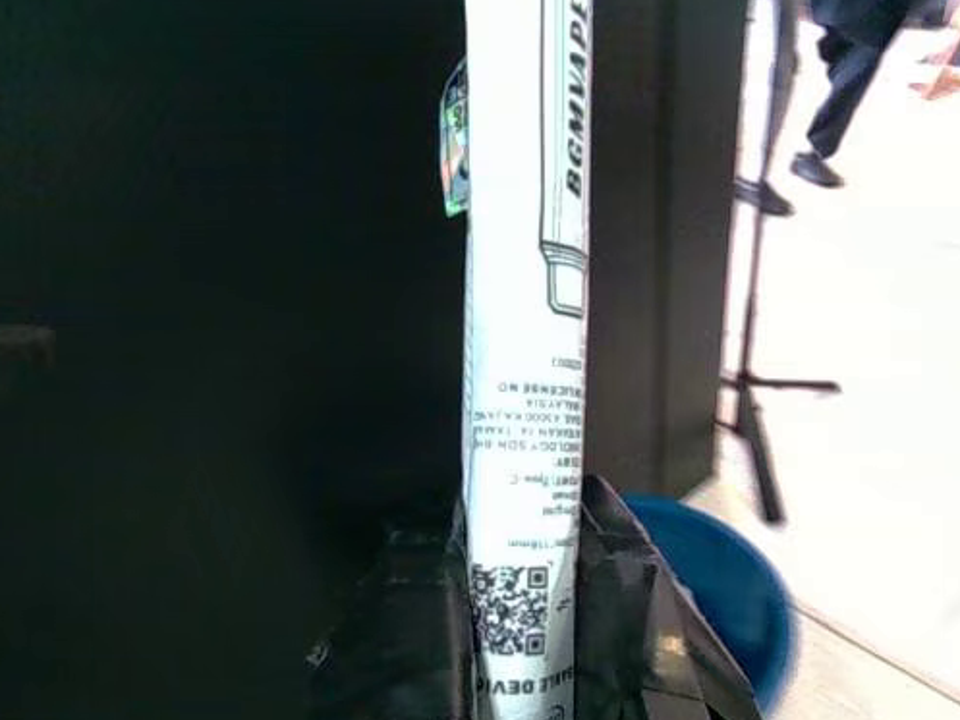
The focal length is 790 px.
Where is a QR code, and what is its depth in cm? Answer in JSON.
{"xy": [507, 595], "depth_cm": 7.5}
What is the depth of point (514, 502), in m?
0.075
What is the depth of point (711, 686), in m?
0.066
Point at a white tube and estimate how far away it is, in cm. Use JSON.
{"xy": [528, 8], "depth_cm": 7.1}
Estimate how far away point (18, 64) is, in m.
0.416
